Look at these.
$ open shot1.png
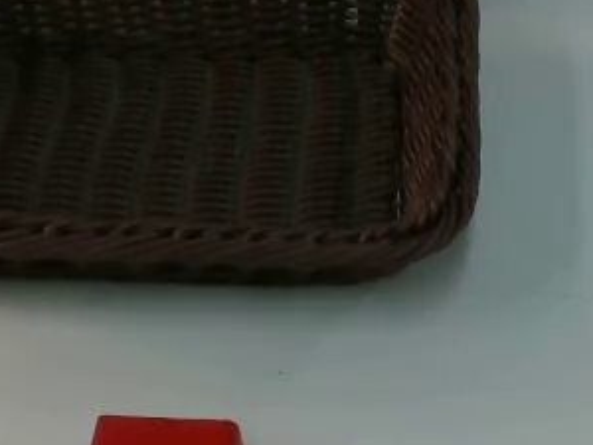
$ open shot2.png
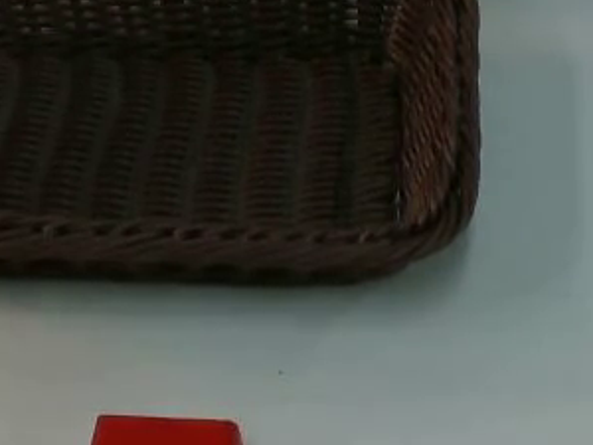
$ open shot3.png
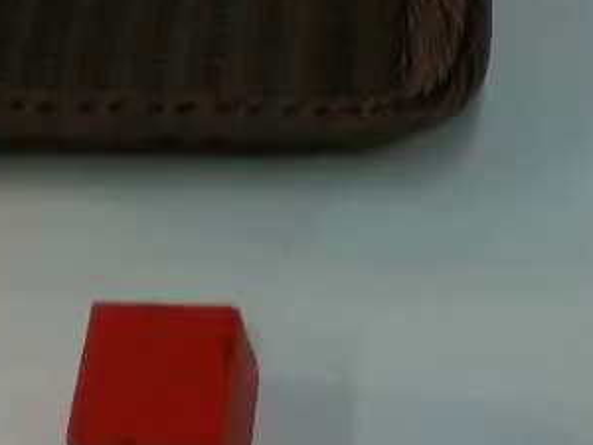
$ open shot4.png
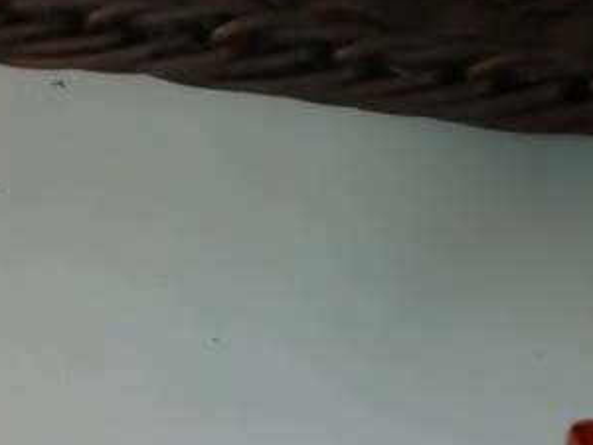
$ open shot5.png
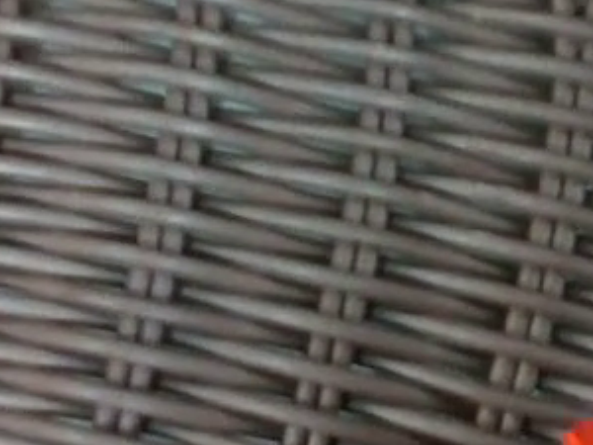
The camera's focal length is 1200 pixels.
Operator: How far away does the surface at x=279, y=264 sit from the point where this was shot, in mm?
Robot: 141 millimeters.
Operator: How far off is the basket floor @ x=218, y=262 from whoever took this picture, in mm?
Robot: 142 millimeters.
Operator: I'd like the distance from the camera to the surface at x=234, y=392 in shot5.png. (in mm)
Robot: 141 millimeters.
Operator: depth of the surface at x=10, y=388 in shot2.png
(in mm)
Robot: 477 millimeters.
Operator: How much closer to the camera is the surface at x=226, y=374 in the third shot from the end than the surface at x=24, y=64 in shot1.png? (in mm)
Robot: 220 millimeters.
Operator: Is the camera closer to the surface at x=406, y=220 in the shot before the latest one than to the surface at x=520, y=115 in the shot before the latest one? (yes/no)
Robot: No.
